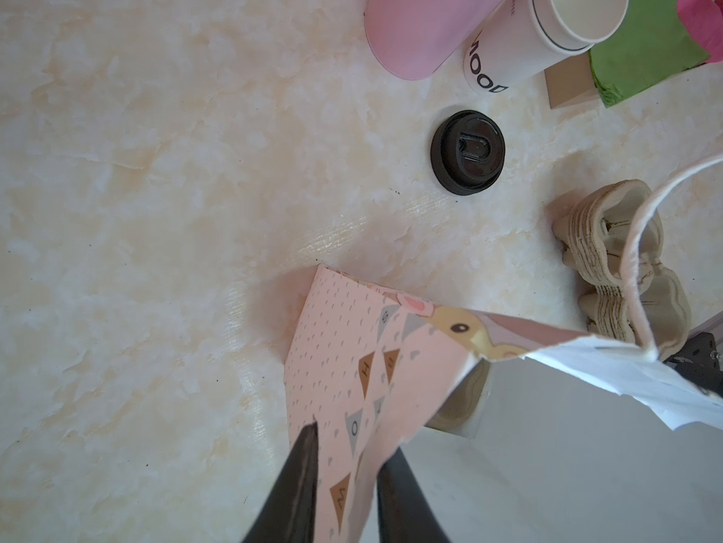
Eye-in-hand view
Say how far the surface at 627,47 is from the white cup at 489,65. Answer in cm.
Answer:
19.4 cm.
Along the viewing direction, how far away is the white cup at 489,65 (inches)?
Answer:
13.1 in.
